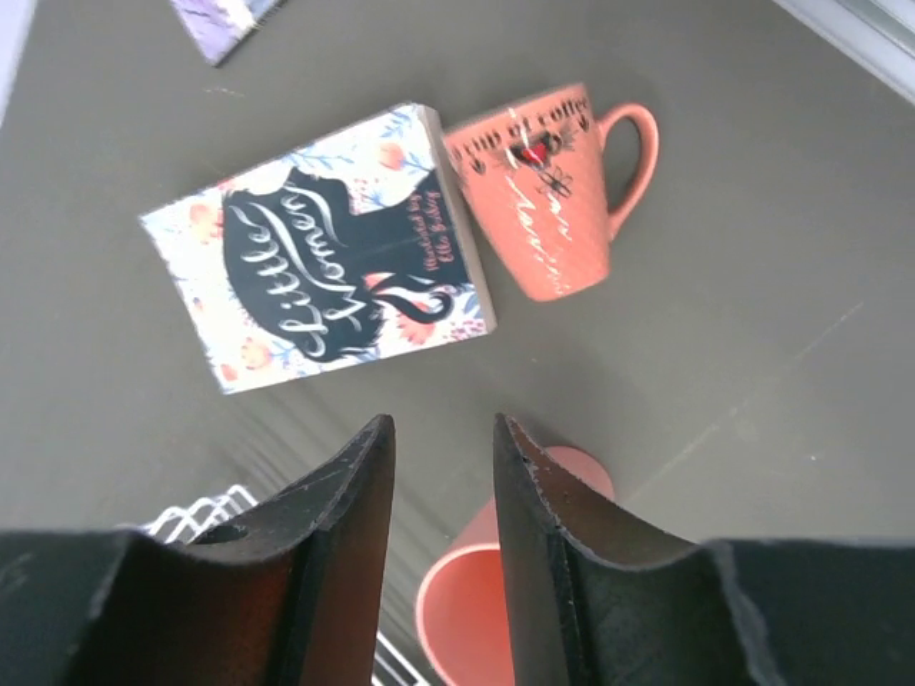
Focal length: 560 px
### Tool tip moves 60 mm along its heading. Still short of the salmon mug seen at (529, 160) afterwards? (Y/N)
Y

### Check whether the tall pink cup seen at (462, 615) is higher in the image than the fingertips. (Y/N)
N.

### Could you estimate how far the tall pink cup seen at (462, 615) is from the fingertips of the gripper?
The tall pink cup seen at (462, 615) is 6.0 in away.

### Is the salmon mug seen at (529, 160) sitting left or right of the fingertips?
Right, that's it.

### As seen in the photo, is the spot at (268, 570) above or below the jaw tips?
In the photo, the spot at (268, 570) is below the jaw tips.

